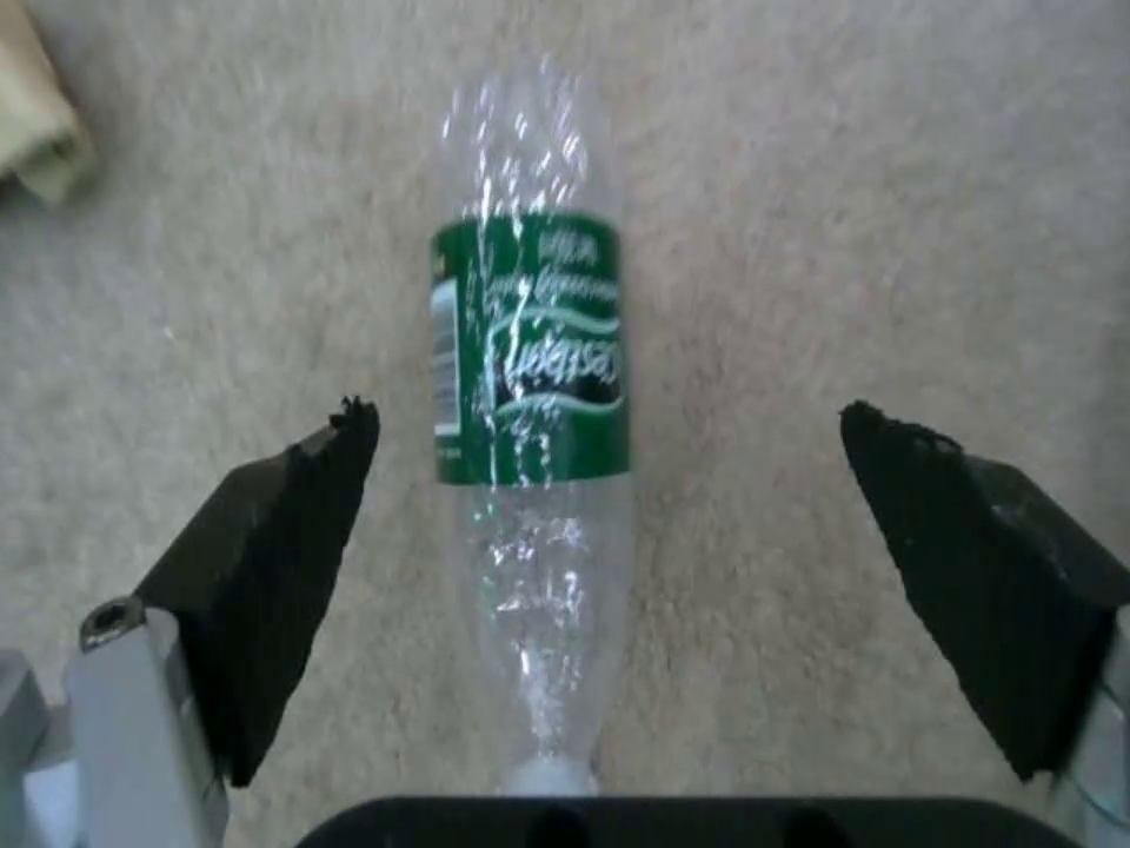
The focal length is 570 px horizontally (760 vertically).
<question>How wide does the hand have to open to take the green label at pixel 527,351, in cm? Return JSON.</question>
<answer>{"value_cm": 5.0}</answer>
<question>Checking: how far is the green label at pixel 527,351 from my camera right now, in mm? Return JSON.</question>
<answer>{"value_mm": 140}</answer>
